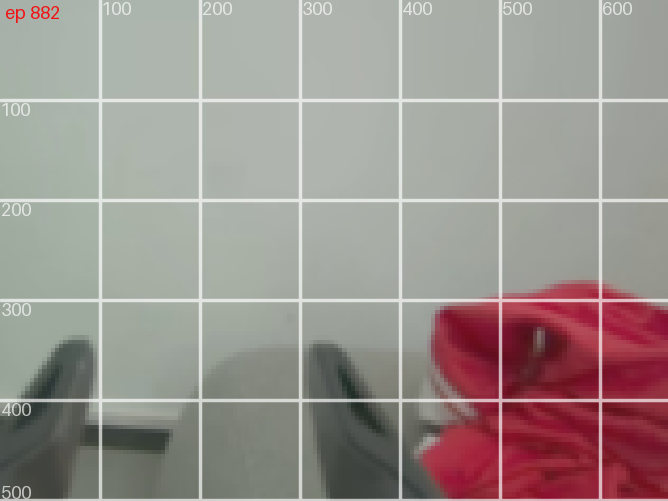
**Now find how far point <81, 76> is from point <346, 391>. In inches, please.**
24.3 inches

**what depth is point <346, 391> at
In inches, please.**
About 3.7 inches from the camera.

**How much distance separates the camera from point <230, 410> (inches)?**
I'd estimate 16.3 inches.

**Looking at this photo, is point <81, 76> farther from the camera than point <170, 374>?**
no

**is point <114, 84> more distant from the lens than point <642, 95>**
no

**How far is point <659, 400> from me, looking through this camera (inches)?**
It's roughly 11.7 inches from the lens.

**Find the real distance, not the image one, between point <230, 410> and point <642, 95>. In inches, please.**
Roughly 25.8 inches.

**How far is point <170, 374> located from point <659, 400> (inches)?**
Around 23.8 inches.

